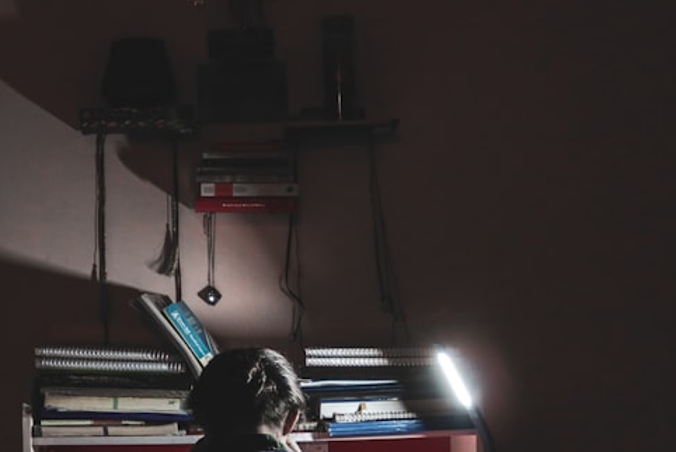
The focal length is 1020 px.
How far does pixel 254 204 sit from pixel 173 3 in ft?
1.81

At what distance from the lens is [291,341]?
2.57 metres

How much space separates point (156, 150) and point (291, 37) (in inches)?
17.3

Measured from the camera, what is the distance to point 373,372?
2356 millimetres

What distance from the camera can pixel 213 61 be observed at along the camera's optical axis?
8.47ft

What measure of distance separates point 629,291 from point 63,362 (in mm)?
1428

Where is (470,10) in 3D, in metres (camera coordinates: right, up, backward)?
(0.32, 0.53, -2.67)

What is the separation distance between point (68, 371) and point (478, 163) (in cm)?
115

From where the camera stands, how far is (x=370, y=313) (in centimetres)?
260

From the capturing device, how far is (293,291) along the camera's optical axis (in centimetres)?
258

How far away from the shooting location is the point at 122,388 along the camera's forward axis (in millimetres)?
2200

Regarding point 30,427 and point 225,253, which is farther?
point 225,253

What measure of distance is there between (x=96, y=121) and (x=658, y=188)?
1417 mm

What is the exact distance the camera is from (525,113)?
105 inches

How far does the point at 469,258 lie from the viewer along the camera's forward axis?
8.65 feet

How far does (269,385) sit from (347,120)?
2.76 ft

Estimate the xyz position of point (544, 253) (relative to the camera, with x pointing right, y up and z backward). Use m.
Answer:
(0.51, -0.07, -2.66)

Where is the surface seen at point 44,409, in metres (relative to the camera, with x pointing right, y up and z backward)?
(-0.64, -0.40, -2.16)

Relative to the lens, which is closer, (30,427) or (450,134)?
(30,427)

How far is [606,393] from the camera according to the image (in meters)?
2.67
